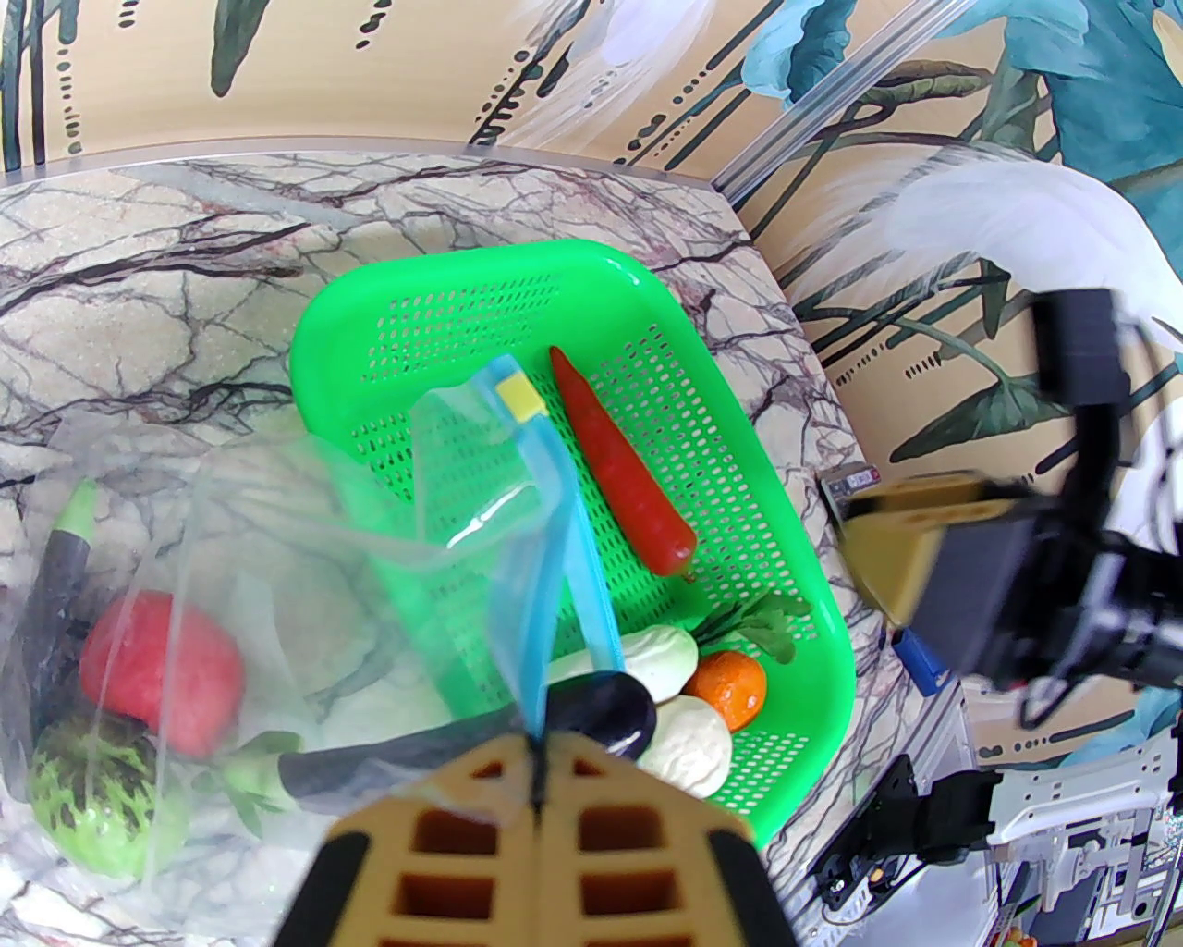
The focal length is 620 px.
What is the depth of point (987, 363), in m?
0.571
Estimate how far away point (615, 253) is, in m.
0.393
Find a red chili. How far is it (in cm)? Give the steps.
Pixel: (651, 524)
Opposite edges: (560, 394), (685, 572)
Size in pixels = sqrt((685 - 560)^2 + (572 - 394)^2) = 218 px
True size ≈ 15.1 cm
Distance from the camera = focal length * true size / size in pixels = 620 * 15.1 / 218 = 42.9 cm
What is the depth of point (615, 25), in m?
0.450
